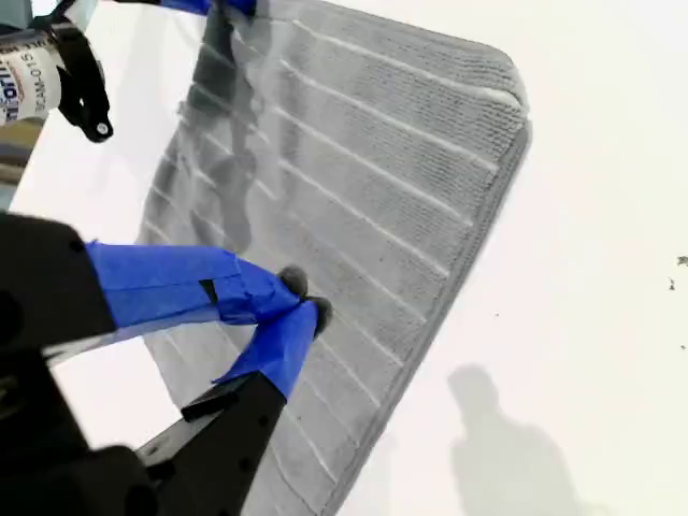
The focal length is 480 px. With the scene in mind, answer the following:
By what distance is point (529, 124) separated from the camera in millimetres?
200

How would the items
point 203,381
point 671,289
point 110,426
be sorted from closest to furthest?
point 671,289 < point 203,381 < point 110,426

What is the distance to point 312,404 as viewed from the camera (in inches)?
10.52

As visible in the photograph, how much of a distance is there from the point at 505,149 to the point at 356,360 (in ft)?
0.409

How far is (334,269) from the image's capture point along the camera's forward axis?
0.269 metres

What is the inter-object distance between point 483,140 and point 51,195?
27.90 inches

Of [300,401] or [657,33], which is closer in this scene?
[657,33]

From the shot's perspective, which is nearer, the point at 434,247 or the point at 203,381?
the point at 434,247

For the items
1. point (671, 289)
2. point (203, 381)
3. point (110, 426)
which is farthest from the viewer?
point (110, 426)

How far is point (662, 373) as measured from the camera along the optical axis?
0.160m

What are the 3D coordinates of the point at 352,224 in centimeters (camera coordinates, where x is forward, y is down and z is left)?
(26.4, -1.8, -0.2)

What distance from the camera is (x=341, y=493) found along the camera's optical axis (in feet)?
0.811

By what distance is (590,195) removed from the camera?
182mm

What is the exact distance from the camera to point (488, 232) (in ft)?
0.679

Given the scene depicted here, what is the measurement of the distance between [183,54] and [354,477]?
0.384 m

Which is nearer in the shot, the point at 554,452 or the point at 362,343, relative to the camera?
the point at 554,452

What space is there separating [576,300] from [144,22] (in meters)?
0.525

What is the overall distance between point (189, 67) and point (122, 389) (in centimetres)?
29.2

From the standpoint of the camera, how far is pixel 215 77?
1.254ft

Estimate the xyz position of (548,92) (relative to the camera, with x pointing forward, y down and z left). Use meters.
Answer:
(0.197, -0.066, -0.081)

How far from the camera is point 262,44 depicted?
338mm

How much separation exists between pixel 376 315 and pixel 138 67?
42.9 centimetres

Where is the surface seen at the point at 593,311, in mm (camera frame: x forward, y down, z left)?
(177, 19, -89)
